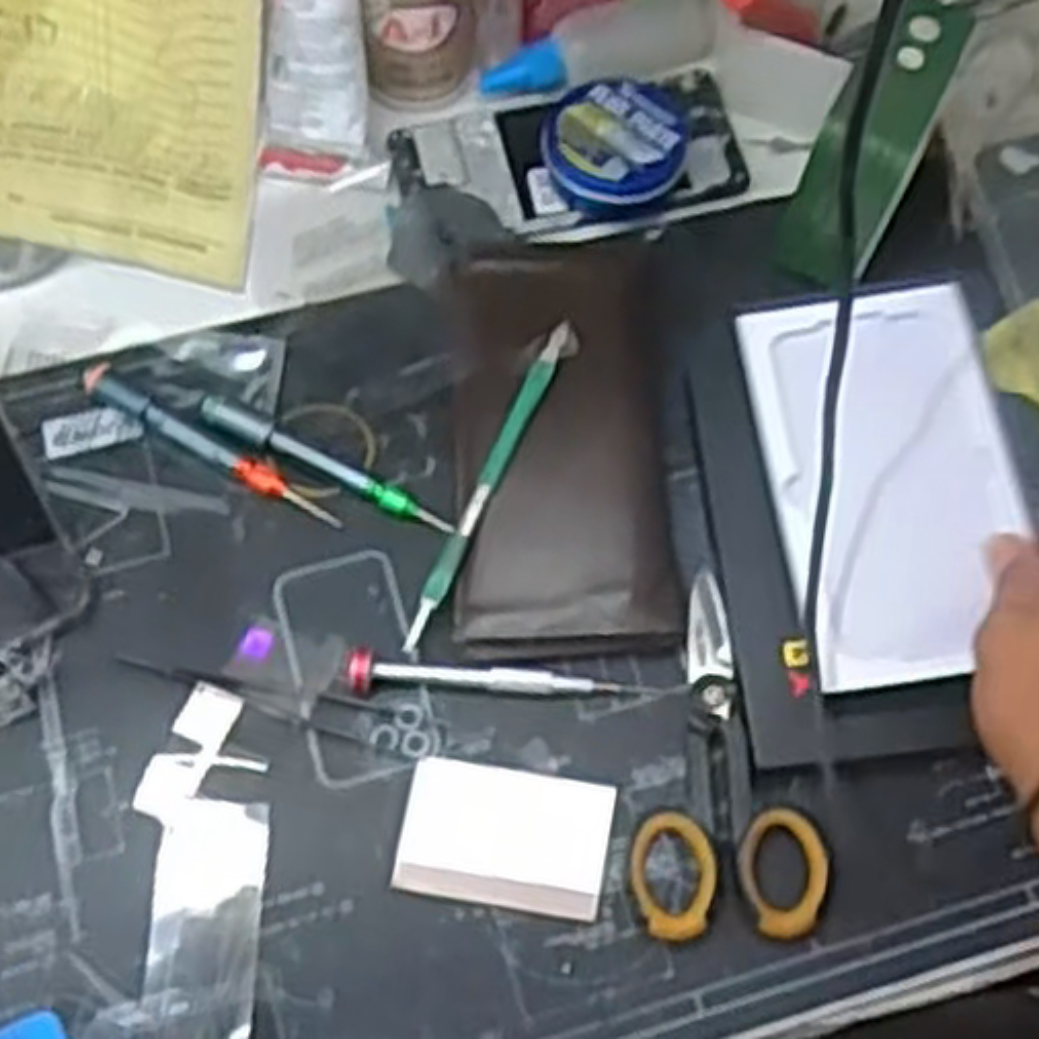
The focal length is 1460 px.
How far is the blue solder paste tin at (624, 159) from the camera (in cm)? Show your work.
Opposite edges: (541, 149), (688, 149)
Actual size parallel to the image plane ~ 6.5 cm
Size in the image = 688 - 541 = 147 px
Depth = focal length * actual size / size in the image = 1460 * 6.5 / 147 = 64.6 cm
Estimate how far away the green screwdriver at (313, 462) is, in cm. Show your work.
Opposite edges: (198, 402), (453, 529)
Actual size parallel to the image plane ~ 11.5 cm
Size in the image = sqrt((453 - 198)**2 + (529 - 402)**2) = 285 px
Depth = focal length * actual size / size in the image = 1460 * 11.5 / 285 = 58.9 cm
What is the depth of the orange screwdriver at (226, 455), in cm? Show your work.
Opposite edges: (84, 371), (339, 527)
Actual size parallel to the image plane ~ 12.2 cm
Size in the image = sqrt((339 - 84)**2 + (527 - 371)**2) = 299 px
Depth = focal length * actual size / size in the image = 1460 * 12.2 / 299 = 59.6 cm
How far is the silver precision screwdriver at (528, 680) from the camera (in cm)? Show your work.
Opposite edges: (347, 687), (674, 691)
Actual size parallel to the image plane ~ 12.4 cm
Size in the image = sqrt((674 - 347)**2 + (691 - 687)**2) = 327 px
Depth = focal length * actual size / size in the image = 1460 * 12.4 / 327 = 55.4 cm
